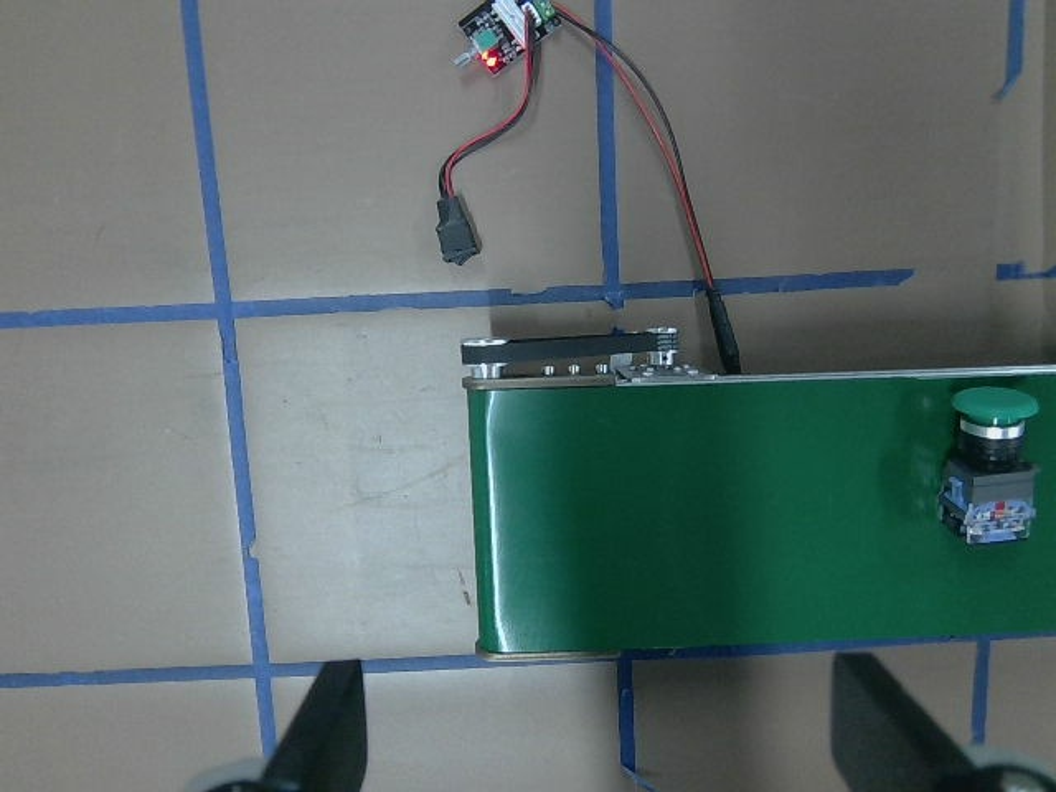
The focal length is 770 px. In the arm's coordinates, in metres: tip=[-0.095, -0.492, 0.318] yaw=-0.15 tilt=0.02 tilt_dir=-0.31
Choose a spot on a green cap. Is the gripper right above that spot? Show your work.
Green cap: pixel (984, 405)
Where the gripper would land: (550, 451)
Gap right in the image ≈ 0.223 m
Gap up in the image ≈ 0.022 m
Image right, in the arm's axes = (cos(yaw), sin(yaw)) = (cos(-0.15), sin(-0.15)) = (0.989, -0.149)
Image up, in the arm's axes = (-sin(yaw), cos(yaw)) = (0.149, 0.989)
Move = gap right × image right + gap up × image up = 0.223 × (0.989, -0.149) + 0.022 × (0.149, 0.989) = (0.224, -0.011) m
New position = tip + move = (-0.095, -0.492) + (0.224, -0.011) = (0.129, -0.503) m
Length of the move = √(0.224² + (-0.011)²) = 0.224 m
Lined up (within 0.02 m)? 0.224 ≥ 0.02, so no
